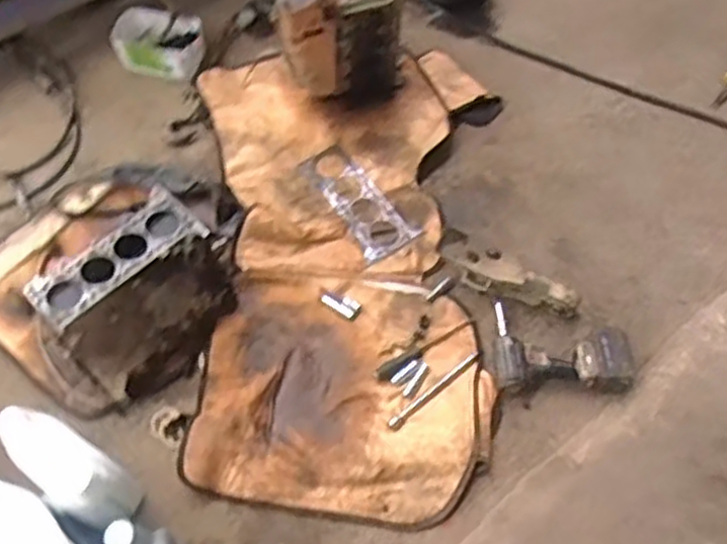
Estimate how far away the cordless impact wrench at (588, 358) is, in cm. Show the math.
Edge pixels: (493, 345), (630, 346)
True size across the line of sight ≈ 28.4 cm
Size in pixels = √((630 − 493)² + (346 − 345)²) = 137 px
Focal length ≈ 740 px
Distance from the camera = focal length × true size / size in pixels = 740 × 28.4 / 137 = 153.4 cm
